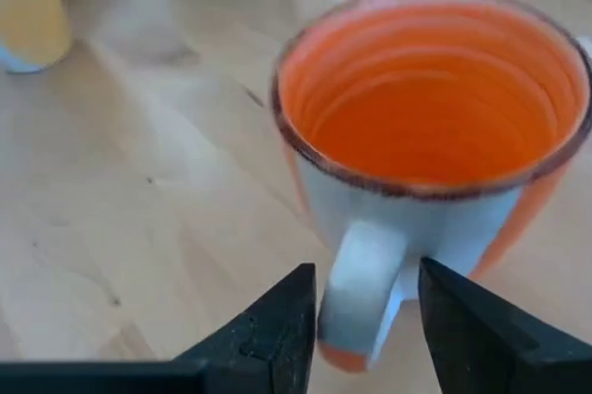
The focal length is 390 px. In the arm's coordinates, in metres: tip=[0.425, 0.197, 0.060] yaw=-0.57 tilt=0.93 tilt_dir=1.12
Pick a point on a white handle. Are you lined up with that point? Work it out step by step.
White handle: pixel (361, 304)
Going straight down, the gripper lands at: (370, 279)
Offset right in the image ~ -0.002 m
Offset up in the image ~ -0.011 m
Image right, in the arm's axes = (cos(yaw), sin(yaw)) = (cos(-0.57), sin(-0.57)) = (0.842, -0.540)
Image up, in the arm's axes = (-sin(yaw), cos(yaw)) = (0.540, 0.842)
Move = offset right * image right + offset up * image up = -0.002 * (0.842, -0.540) + (-0.011) * (0.540, 0.842) = (-0.008, -0.008) m
New position = tip + move = (0.425, 0.197) + (-0.008, -0.008) = (0.417, 0.189) m
Length of the move = sqrt((-0.008)**2 + (-0.008)**2) = 0.011 m
Lined up (within 0.02 m)? 0.011 < 0.02, so yes
